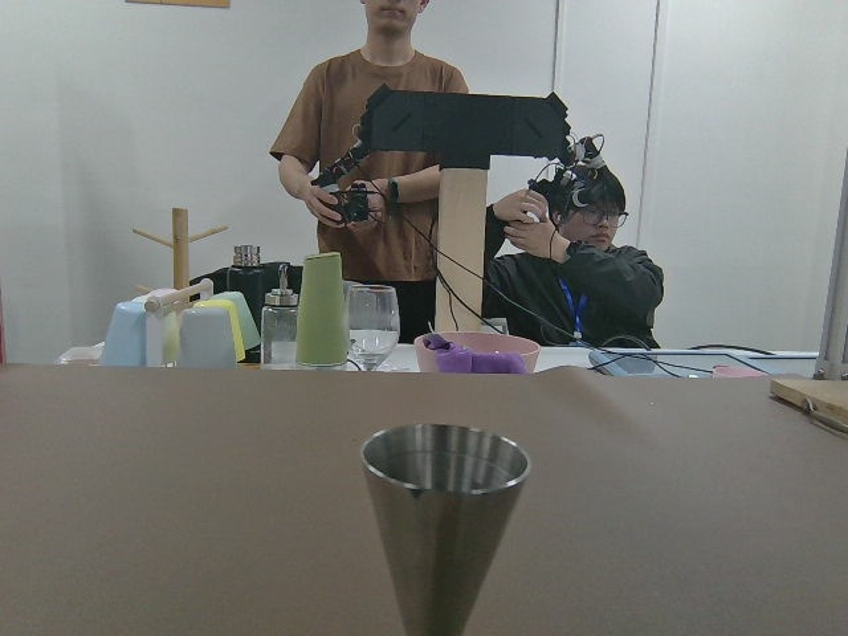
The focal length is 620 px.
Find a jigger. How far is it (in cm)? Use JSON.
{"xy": [416, 500], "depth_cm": 15.0}
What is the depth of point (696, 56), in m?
2.60
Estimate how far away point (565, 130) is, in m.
1.30
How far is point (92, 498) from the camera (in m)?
0.39
